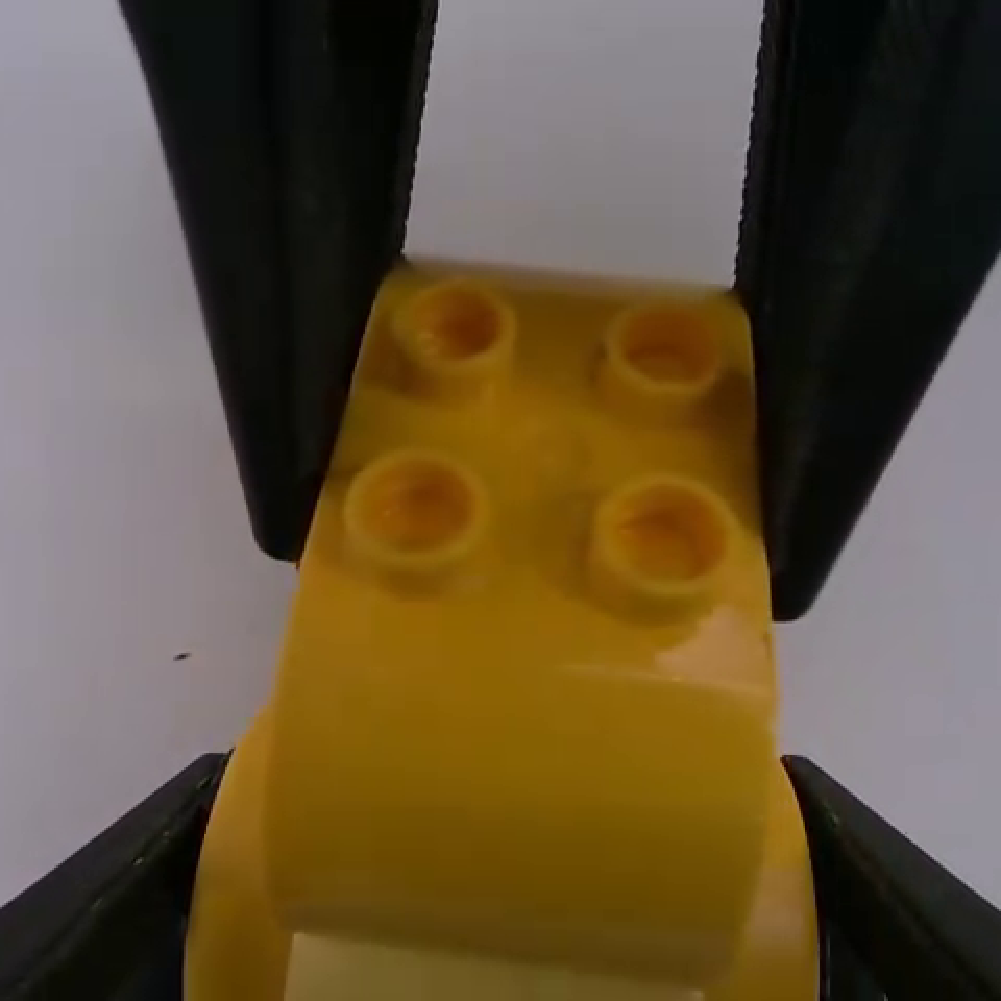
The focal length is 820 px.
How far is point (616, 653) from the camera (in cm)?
5.5
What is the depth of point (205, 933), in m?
0.068
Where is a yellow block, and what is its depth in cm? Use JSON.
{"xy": [520, 762], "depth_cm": 5.3}
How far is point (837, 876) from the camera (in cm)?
6.7
